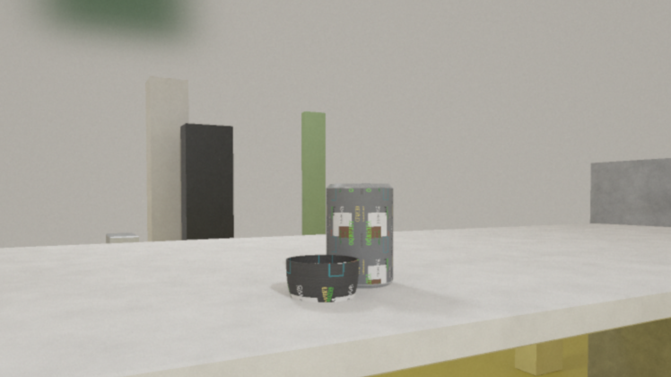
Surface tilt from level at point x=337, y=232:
90 deg
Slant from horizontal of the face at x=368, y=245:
90 deg
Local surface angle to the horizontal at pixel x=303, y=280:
85 deg
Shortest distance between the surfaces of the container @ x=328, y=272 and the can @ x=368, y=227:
0.008 meters
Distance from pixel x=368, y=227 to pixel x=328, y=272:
0.088 meters
